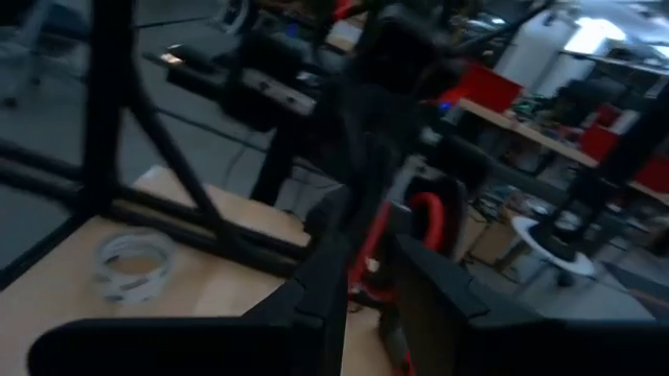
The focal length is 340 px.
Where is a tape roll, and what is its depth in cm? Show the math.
Location: (136, 254)
Endpoints: (134, 230), (134, 302)
Apparent span = 302 - 230 = 72 px
True span ~ 10.0 cm
Depth = focal length * true span / apparent span = 340 * 10.0 / 72 = 47.2 cm
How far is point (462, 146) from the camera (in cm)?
23.8
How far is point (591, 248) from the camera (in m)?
2.65
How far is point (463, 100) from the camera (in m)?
2.00
